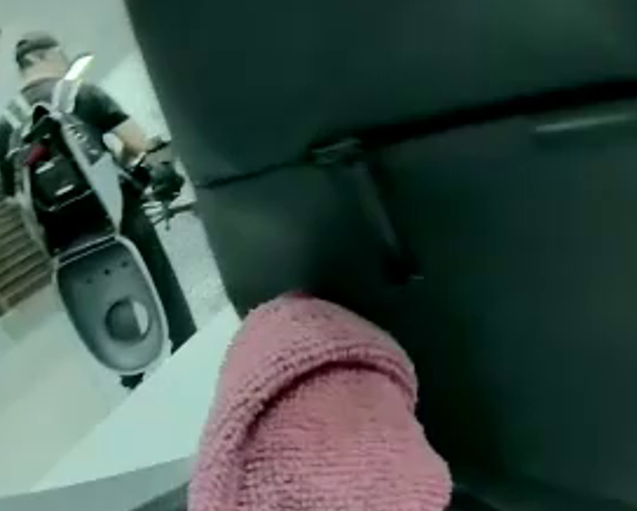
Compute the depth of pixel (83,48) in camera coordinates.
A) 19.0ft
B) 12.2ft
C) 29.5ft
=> B
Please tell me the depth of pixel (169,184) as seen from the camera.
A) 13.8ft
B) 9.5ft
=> A
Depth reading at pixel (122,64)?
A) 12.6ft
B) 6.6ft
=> A
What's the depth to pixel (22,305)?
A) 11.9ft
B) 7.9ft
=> A
